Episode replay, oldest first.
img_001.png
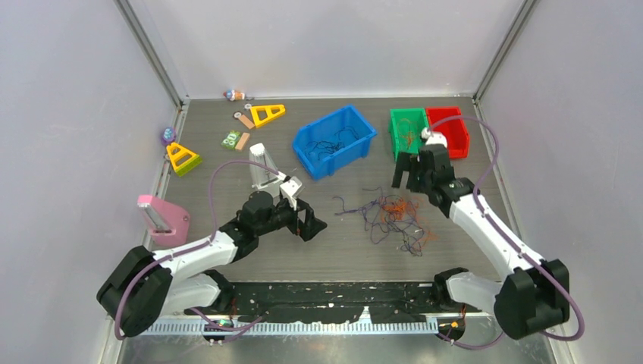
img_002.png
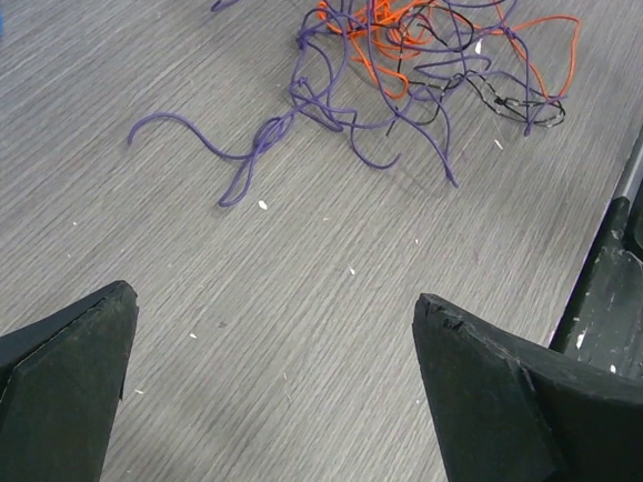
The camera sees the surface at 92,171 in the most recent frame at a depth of 233 millimeters.
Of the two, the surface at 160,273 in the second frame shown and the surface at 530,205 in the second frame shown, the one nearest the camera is the surface at 160,273 in the second frame shown.
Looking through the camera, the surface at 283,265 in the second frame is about 256 millimeters away.
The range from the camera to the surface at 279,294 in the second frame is 250 millimeters.
